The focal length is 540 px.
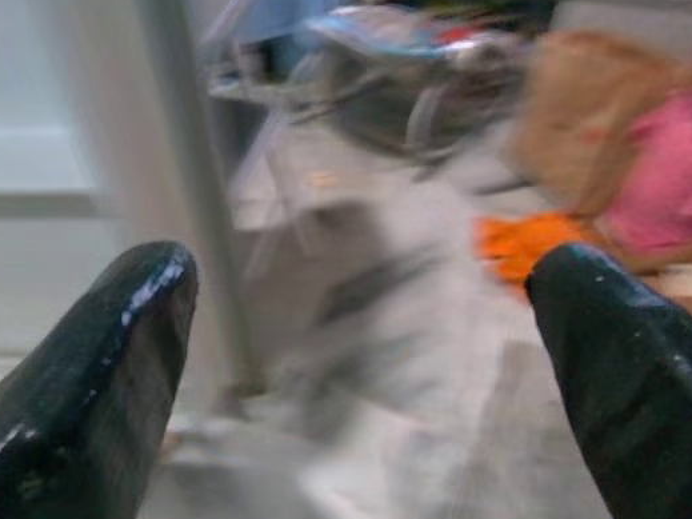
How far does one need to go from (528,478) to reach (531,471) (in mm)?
12

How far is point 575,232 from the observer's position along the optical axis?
3.941 feet

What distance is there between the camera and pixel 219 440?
901 millimetres

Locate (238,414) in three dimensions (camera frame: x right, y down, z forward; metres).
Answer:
(-0.187, 0.266, 0.933)

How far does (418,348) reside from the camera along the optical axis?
104.0cm

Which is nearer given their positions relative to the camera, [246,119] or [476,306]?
[246,119]

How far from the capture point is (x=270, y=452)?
891 millimetres

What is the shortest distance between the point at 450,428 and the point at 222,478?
38.3 cm

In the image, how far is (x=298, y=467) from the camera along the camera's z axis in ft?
2.876

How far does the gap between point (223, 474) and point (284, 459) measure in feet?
0.327

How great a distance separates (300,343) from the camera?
1.042 m

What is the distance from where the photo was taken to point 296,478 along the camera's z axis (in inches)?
34.11

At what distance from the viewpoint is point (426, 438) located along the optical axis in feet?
3.013

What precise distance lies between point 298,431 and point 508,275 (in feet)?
1.842

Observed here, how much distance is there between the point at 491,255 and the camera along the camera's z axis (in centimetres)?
121.8

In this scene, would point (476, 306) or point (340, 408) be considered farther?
point (476, 306)

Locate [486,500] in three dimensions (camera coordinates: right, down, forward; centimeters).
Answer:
(21.5, 37.3, 85.7)

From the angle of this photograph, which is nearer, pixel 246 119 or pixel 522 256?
pixel 246 119

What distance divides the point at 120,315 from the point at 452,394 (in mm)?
956

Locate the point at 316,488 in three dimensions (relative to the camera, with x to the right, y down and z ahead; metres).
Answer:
(-0.047, 0.359, 0.857)

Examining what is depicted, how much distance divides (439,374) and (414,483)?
0.205 m
